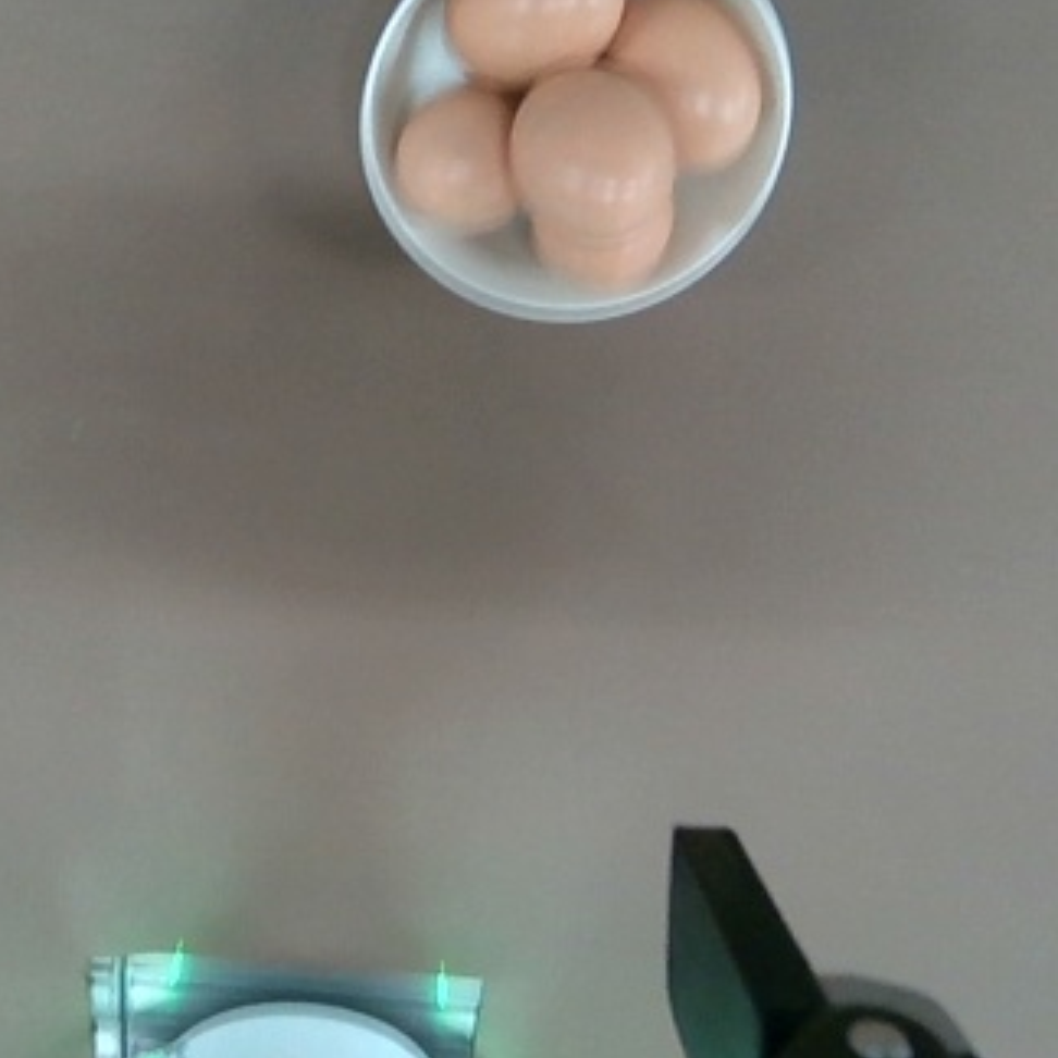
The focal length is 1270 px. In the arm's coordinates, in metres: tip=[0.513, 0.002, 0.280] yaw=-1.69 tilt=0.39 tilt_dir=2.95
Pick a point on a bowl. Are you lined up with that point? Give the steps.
Bowl: pixel (576, 302)
Spot straight below the gripper: (369, 206)
Error right in the picture ~ 0.061 m
Error up in the picture ~ -0.030 m
Picture right, in the arm's axes = (cos(yaw), sin(yaw)) = (cos(-1.69), sin(-1.69)) = (-0.119, -0.993)
Picture up, in the arm's axes = (-sin(yaw), cos(yaw)) = (0.993, -0.119)
Move = error right * picture right + error up * picture up = 0.061 * (-0.119, -0.993) + (-0.030) * (0.993, -0.119) = (-0.037, -0.057) m
New position = tip + move = (0.513, 0.002) + (-0.037, -0.057) = (0.476, -0.055) m
Length of the move = sqrt((-0.037)**2 + (-0.057)**2) = 0.068 m
Lined up (within 0.02 m)? 0.068 >= 0.02, so no
